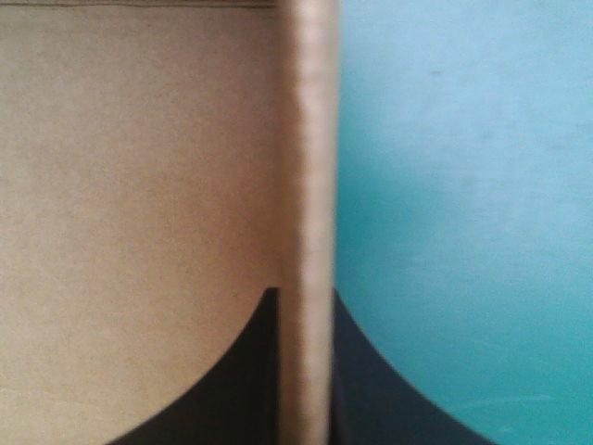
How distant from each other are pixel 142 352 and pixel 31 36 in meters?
0.11

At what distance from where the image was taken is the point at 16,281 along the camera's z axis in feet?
0.53

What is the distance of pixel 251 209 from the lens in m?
0.15

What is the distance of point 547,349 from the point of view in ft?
0.55

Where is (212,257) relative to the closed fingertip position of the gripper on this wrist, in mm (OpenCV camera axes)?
(-29, -13, 32)

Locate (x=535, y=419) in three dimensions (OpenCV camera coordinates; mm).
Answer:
(91, 83, 176)

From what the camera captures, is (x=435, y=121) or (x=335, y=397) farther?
(x=435, y=121)

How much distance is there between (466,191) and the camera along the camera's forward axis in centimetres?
15.3

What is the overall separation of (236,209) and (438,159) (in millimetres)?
68

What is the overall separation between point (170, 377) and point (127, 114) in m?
0.09

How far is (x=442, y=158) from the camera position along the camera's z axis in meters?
0.15

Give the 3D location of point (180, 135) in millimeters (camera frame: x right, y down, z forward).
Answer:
(-36, -20, 143)

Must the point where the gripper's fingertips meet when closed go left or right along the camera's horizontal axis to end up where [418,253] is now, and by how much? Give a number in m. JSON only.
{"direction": "right", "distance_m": 0.042}

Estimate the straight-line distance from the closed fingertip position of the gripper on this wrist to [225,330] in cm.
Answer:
4.8

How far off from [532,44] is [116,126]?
12.9 centimetres

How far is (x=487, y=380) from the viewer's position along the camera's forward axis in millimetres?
173

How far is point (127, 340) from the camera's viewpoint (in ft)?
0.54

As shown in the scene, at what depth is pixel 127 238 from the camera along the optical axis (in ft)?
0.51

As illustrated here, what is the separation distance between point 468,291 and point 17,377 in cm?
16.9

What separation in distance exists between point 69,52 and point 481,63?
0.12 meters

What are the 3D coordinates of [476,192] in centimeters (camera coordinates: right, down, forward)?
(6.0, -0.3, 15.3)

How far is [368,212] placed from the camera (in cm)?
15.7

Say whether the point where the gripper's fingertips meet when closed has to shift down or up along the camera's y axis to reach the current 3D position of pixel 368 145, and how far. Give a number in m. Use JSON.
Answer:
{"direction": "up", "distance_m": 0.050}

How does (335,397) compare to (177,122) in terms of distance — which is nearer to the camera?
(335,397)

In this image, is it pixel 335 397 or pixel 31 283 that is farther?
pixel 31 283
